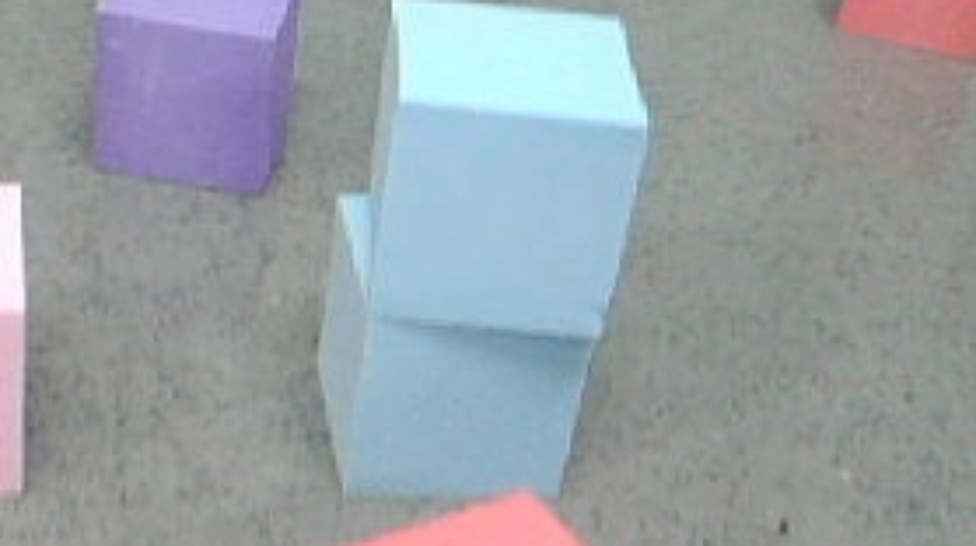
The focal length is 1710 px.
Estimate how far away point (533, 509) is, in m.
0.369
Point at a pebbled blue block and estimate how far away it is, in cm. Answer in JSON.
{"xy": [515, 127], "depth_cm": 39.3}
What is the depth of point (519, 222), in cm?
40.8
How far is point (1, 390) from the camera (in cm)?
42.3
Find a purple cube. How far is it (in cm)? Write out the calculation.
Pixel: (197, 29)
Endpoints: (99, 52), (292, 83)
Span in the image = √((292 − 99)² + (83 − 52)²) = 195 px
True span ≈ 6.4 cm
Depth = focal length × true span / span in the image = 1710 × 6.4 / 195 = 56.1 cm
